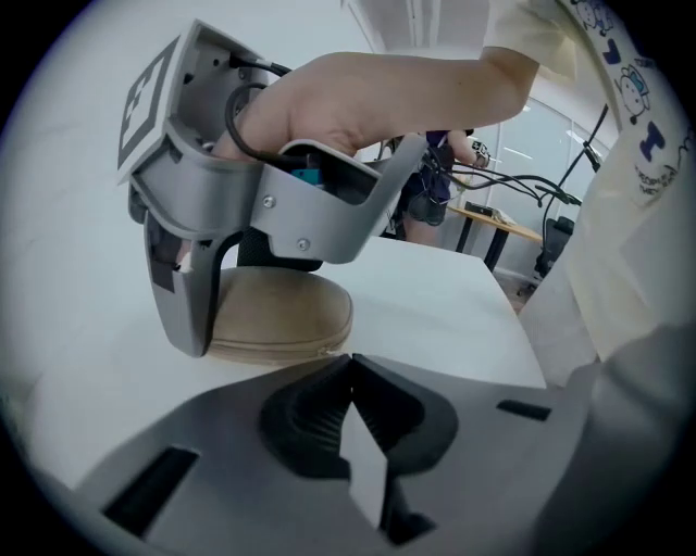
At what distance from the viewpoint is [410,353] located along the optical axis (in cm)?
13.6

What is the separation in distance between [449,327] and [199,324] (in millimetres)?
237

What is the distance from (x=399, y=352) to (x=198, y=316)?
0.170m

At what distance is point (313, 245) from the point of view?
8.8 cm

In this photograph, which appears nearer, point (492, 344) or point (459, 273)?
point (492, 344)

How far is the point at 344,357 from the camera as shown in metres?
0.089

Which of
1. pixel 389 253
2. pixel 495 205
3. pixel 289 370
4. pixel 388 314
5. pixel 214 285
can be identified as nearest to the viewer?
pixel 289 370

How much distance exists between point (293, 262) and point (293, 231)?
0.068m

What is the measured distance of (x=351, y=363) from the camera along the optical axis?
3.40 inches

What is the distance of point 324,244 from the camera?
0.287ft

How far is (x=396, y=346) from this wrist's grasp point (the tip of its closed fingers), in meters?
0.050

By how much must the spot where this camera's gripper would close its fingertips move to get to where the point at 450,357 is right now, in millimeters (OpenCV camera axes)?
(87, 22, 19)

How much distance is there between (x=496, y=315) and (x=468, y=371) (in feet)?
0.362

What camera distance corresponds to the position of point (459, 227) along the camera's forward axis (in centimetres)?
168.2

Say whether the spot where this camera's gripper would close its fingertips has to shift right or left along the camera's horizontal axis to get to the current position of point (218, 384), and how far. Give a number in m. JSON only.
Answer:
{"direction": "left", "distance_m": 0.116}

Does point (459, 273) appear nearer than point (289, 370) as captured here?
No

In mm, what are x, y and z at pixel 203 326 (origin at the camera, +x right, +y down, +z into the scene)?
(-113, 38, 100)

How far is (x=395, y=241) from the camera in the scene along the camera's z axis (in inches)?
14.29

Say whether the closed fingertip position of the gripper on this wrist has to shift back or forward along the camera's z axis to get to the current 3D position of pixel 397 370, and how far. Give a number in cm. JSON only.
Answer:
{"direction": "back", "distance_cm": 4.3}

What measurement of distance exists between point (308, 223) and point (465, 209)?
6.296 ft

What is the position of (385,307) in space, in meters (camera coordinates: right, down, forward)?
(0.043, 0.036, 0.186)

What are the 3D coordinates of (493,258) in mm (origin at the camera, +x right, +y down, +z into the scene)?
(1444, -182, 1325)

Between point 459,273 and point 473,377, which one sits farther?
point 459,273

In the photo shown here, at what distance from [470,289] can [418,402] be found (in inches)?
9.61

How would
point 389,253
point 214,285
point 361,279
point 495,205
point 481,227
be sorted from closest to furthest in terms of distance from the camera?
point 214,285
point 361,279
point 389,253
point 495,205
point 481,227

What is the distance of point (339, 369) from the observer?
0.075 metres

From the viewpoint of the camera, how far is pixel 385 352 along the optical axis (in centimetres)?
13.7
